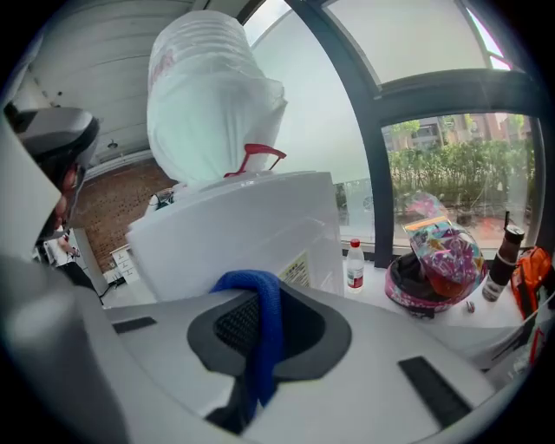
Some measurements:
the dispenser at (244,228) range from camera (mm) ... 108
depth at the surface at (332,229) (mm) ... 225
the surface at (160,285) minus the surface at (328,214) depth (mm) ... -147
